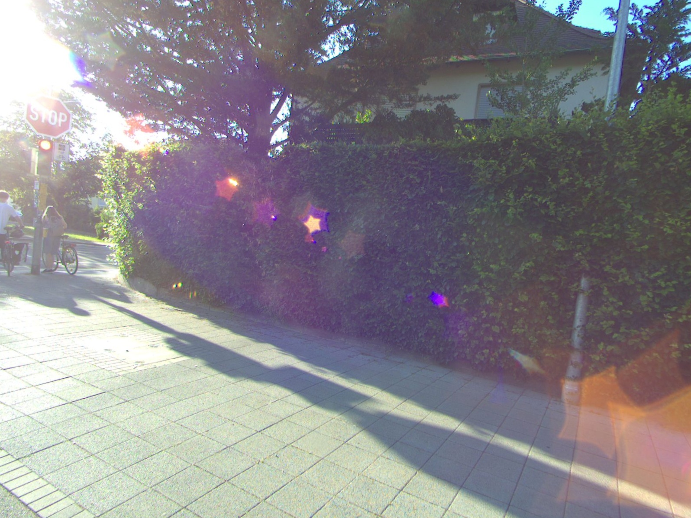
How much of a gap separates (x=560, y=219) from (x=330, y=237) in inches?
120

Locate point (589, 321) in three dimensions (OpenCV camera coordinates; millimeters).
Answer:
(2698, 669, 4638)

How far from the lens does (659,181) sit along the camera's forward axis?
4.27m

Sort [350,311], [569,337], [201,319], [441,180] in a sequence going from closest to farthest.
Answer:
[569,337]
[441,180]
[350,311]
[201,319]

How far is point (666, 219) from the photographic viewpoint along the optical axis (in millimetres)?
4246

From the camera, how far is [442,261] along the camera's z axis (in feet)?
17.9

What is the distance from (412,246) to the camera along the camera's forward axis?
5708 mm

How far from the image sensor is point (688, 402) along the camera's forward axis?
421cm

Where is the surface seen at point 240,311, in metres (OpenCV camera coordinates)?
(-1.85, 0.90, 7.56)

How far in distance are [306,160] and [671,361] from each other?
17.0ft

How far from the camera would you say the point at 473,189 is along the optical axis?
5.24m

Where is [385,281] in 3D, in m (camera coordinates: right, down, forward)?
(0.56, 0.30, 5.99)

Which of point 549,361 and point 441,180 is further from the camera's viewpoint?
point 441,180

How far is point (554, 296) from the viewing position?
4.82 m

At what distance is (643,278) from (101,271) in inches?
548

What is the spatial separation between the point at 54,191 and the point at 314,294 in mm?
33427

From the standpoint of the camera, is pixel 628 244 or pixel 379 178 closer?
pixel 628 244

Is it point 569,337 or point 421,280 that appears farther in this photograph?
point 421,280

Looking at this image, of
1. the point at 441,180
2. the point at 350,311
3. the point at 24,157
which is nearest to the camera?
the point at 441,180

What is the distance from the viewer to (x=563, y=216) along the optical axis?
469cm

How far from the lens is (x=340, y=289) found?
20.8 ft

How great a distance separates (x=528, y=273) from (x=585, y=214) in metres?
0.87

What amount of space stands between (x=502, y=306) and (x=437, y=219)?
4.39 feet
